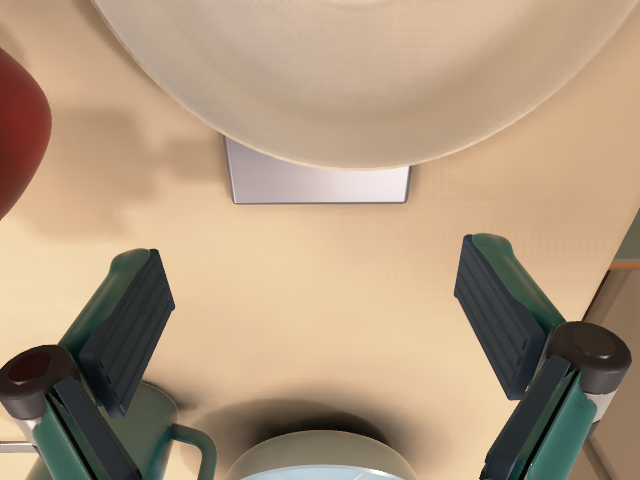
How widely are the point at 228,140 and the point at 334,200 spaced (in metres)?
0.058

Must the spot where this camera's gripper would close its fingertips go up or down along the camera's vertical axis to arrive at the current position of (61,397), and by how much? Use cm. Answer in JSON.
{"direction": "down", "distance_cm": 2.2}

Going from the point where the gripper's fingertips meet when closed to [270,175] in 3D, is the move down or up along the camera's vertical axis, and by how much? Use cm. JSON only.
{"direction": "up", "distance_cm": 4.1}

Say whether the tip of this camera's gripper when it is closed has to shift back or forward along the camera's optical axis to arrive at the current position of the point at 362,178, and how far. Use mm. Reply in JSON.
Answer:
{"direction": "forward", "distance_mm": 62}

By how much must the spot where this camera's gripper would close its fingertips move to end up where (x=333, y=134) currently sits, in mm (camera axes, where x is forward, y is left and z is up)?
(24, -8, 51)

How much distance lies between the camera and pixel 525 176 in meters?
0.207

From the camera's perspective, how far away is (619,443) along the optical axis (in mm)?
1143

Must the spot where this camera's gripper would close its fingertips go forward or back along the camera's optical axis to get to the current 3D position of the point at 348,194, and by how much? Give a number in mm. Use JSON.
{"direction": "forward", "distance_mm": 67}

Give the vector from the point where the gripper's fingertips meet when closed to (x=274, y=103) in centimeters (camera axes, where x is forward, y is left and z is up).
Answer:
(2.4, 1.5, 6.4)

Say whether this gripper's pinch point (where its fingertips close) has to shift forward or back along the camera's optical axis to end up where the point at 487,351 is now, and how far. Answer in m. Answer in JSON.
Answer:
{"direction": "back", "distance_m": 0.021}

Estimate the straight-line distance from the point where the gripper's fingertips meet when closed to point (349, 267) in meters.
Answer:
0.106

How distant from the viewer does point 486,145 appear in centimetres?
19.7

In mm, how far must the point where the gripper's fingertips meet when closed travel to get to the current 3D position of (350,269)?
108

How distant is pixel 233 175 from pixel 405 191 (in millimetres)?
85

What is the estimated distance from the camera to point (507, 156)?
201 millimetres

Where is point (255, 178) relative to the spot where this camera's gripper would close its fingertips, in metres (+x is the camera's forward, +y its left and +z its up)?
(0.062, 0.029, 0.040)

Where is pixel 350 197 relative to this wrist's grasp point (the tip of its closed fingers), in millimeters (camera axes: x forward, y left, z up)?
(68, -18, 31)

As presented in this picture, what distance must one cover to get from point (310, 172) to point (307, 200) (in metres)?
0.016

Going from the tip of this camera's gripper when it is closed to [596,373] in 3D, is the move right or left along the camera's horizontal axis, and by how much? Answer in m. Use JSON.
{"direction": "right", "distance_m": 0.059}

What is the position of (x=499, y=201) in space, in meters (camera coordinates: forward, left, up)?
(0.215, -0.095, 0.020)
